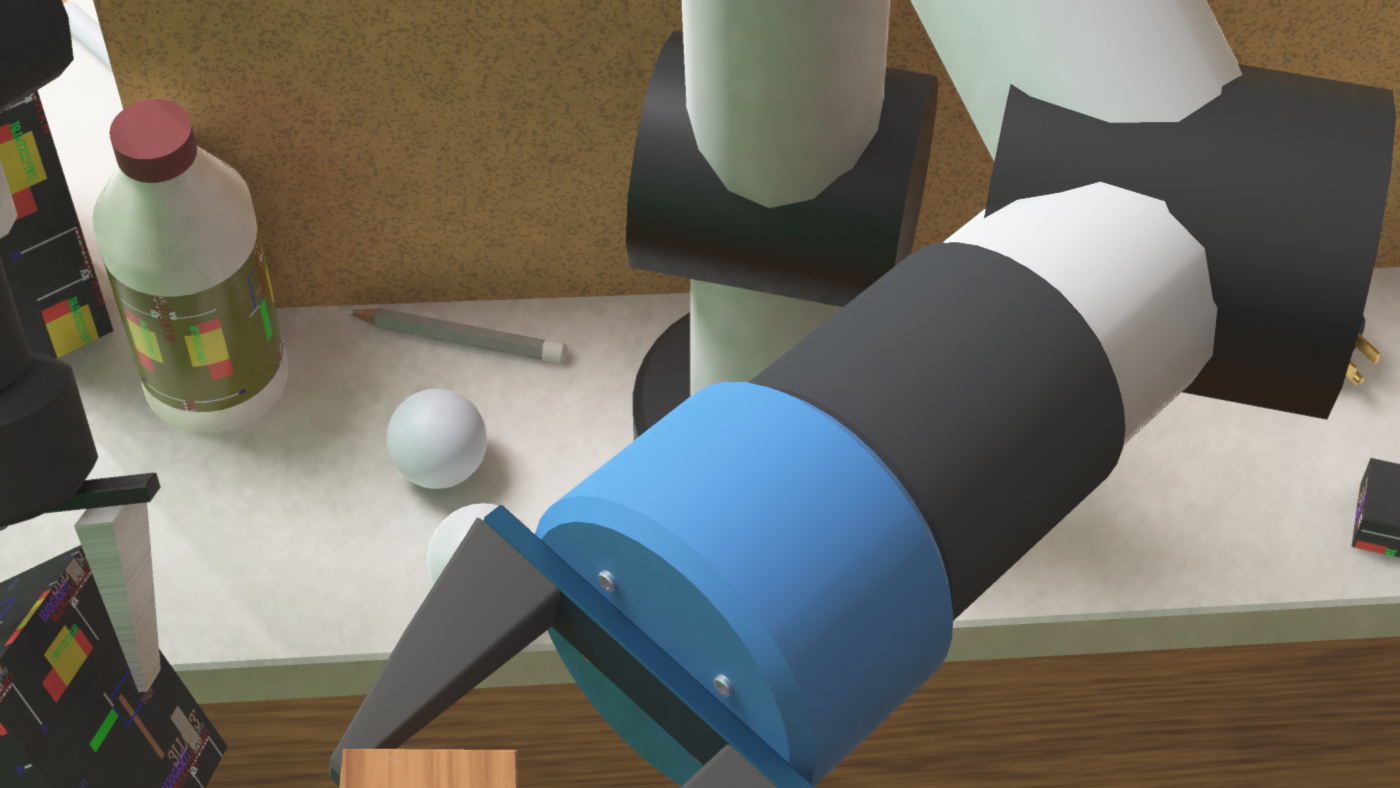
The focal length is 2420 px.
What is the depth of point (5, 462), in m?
0.721
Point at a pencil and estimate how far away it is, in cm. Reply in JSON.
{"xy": [464, 334], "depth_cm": 100.9}
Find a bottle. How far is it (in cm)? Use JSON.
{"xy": [188, 274], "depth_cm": 90.8}
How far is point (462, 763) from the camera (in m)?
0.481
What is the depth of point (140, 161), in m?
0.878
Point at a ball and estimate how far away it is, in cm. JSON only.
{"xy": [436, 438], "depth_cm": 94.3}
